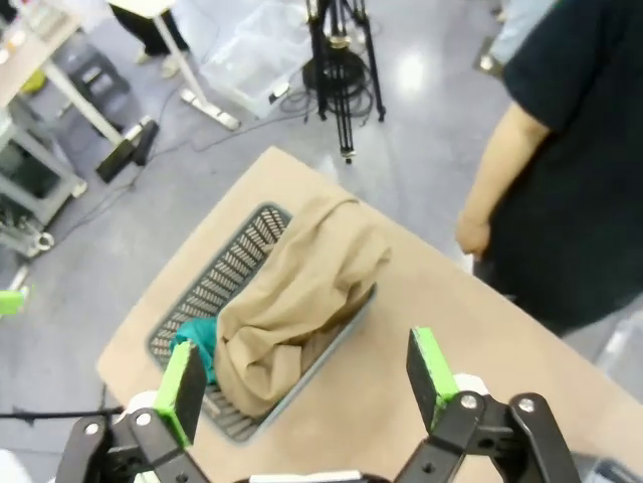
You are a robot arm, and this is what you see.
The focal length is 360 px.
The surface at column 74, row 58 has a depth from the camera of 69 inches.
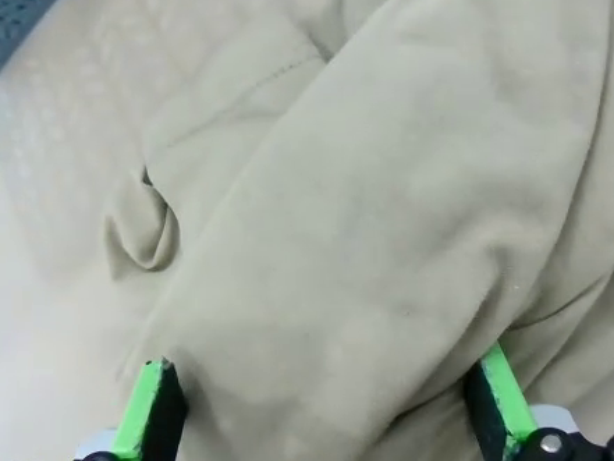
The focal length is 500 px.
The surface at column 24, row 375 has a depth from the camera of 11 inches.
